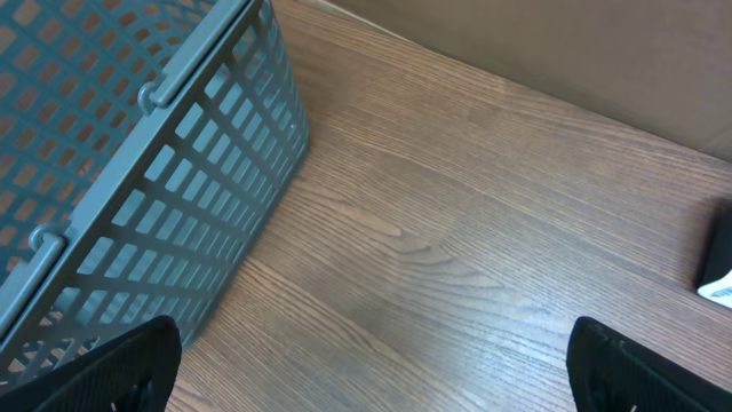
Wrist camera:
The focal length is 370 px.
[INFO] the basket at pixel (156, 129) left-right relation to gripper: left
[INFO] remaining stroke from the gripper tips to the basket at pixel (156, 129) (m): 0.148
